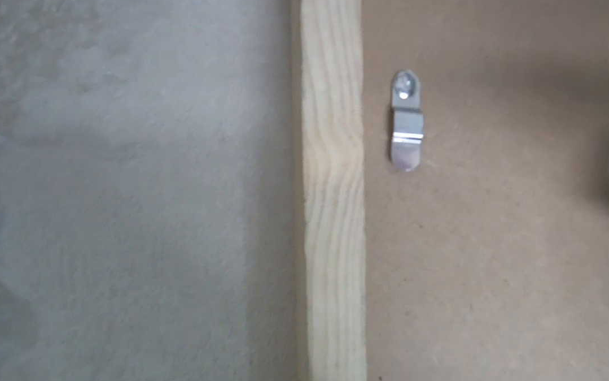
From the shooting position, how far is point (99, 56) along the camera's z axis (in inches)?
4.01

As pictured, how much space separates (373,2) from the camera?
0.337 ft

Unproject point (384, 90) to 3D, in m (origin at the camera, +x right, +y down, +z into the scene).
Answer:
(0.021, -0.024, 0.101)

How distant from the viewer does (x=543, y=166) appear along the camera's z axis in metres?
0.102

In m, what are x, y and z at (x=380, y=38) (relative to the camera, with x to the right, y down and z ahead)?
(0.020, -0.037, 0.102)

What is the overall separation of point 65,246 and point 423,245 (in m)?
0.090

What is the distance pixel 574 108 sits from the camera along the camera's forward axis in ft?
0.340

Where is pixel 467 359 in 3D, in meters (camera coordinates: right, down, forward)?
(0.044, 0.043, 0.097)

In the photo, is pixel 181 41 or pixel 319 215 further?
pixel 181 41

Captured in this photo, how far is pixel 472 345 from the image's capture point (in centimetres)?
9.7

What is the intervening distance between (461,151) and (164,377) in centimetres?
9.7

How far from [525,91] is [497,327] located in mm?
61

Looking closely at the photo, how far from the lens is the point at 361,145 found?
86 millimetres

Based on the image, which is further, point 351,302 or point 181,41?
point 181,41

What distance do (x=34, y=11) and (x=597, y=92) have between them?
0.485ft

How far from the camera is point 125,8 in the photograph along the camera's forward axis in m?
0.103

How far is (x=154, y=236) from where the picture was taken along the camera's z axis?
100 millimetres

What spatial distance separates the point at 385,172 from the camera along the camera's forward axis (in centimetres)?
10.0

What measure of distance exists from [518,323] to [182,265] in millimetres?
92

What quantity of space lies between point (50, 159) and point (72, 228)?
0.054 feet

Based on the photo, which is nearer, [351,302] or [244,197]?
[351,302]
